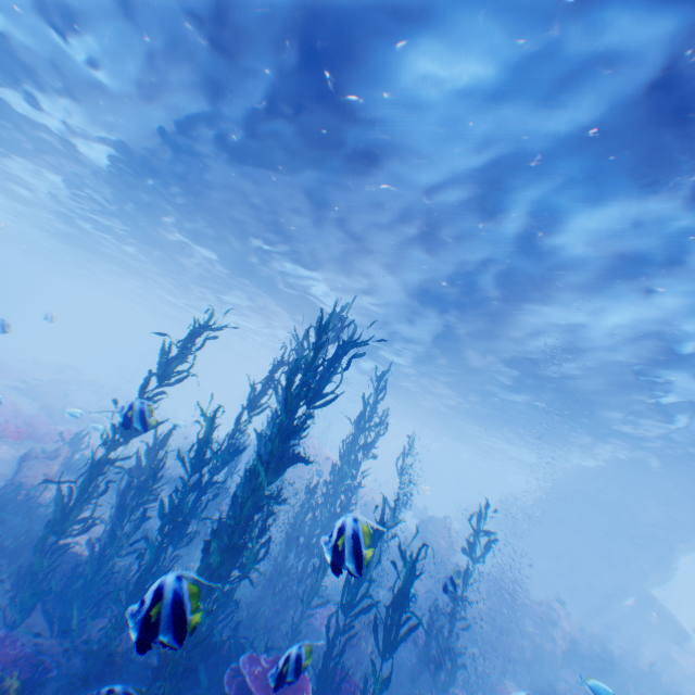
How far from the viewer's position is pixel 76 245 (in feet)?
106

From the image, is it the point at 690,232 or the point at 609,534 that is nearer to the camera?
the point at 690,232

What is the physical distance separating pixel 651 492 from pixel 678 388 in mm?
17420

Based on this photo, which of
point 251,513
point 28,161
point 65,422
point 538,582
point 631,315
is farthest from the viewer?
point 538,582

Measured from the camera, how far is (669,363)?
11.9 m

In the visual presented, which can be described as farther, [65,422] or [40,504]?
[65,422]

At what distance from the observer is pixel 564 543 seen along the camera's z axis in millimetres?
28047

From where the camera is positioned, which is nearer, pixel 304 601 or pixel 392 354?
pixel 304 601

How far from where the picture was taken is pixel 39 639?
22.1ft

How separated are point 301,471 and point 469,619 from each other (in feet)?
39.3

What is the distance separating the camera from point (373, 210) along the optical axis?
10906 millimetres

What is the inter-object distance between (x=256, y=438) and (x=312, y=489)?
3.18 meters

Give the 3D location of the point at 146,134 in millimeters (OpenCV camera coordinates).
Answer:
(-7002, -7417, 12078)

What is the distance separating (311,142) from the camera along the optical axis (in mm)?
9422

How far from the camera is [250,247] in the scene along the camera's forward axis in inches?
672

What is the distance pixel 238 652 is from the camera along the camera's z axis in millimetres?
6719

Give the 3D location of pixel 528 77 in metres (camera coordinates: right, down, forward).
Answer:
(3.16, -4.71, 6.07)

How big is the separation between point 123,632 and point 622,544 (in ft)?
103

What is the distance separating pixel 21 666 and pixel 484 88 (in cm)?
1329

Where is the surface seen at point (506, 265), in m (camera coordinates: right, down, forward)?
(4.92, -2.54, 10.75)

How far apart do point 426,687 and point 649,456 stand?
66.3 ft

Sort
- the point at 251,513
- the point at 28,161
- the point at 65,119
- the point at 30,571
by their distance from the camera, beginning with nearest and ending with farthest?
1. the point at 251,513
2. the point at 30,571
3. the point at 65,119
4. the point at 28,161

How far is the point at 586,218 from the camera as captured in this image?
8.14 metres
